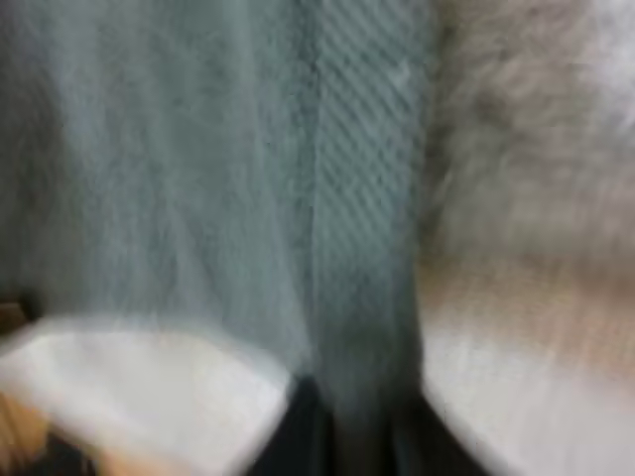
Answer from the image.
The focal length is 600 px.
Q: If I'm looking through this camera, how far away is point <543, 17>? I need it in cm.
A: 10.9 cm
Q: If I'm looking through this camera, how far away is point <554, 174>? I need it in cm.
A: 12.0 cm
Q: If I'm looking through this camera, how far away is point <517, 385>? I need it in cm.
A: 14.9 cm
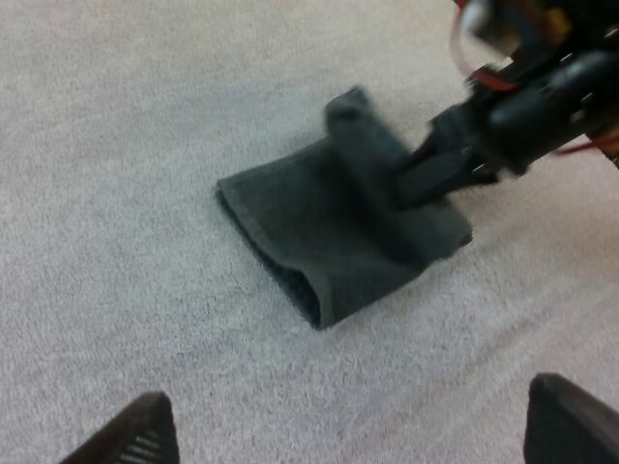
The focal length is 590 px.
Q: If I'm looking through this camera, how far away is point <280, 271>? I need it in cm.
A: 41.1 cm
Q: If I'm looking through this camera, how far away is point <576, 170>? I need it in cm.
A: 55.9 cm
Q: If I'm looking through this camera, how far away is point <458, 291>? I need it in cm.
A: 45.6 cm
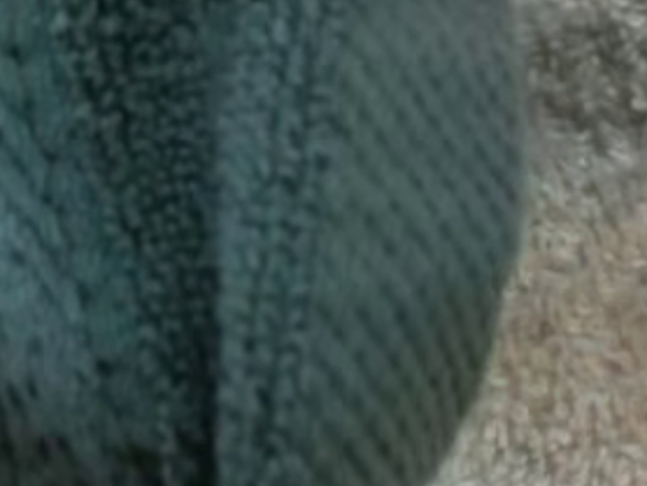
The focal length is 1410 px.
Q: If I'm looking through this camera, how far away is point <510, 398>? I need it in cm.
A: 16.3 cm
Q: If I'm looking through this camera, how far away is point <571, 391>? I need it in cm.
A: 16.2 cm
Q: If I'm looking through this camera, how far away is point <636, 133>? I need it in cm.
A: 15.3 cm
